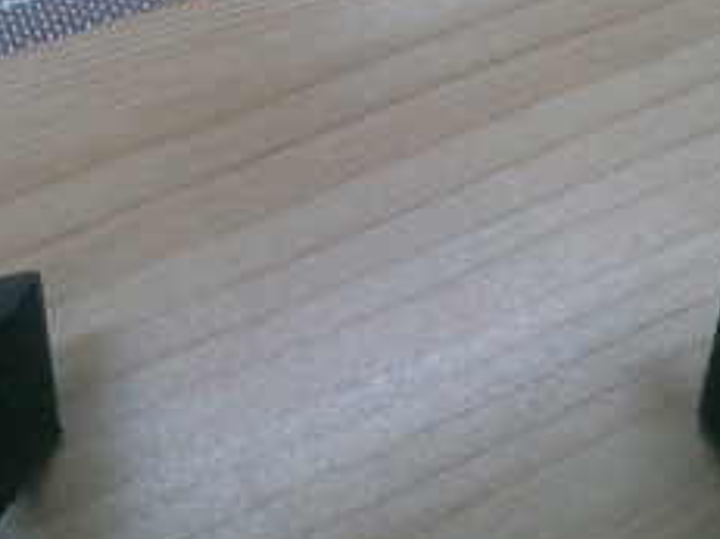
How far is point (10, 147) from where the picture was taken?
0.375 ft

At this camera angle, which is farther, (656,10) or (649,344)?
(656,10)

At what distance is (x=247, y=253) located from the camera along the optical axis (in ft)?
0.359

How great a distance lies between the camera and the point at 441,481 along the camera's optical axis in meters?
0.097

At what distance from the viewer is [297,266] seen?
0.109m

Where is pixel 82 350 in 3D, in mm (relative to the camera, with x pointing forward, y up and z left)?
(101, -13, 43)

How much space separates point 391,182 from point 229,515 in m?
0.059

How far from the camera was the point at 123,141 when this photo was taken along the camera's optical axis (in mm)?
116

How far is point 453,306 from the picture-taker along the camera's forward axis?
10.8cm

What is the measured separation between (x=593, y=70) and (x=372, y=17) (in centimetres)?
4.3

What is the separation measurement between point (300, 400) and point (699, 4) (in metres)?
0.111

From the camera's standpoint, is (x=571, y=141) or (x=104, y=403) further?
(x=571, y=141)

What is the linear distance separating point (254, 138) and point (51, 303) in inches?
1.74

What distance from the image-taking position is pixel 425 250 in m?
0.112

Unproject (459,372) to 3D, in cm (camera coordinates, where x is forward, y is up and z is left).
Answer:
(10.4, -1.6, -1.5)

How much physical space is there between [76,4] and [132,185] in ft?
0.146

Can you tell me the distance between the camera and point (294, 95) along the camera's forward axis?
12.3 centimetres

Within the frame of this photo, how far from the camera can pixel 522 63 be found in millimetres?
129

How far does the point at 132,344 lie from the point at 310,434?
0.031 meters

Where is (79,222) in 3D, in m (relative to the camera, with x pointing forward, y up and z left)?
(0.110, 0.008, 0.047)

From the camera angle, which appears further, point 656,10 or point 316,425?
point 656,10
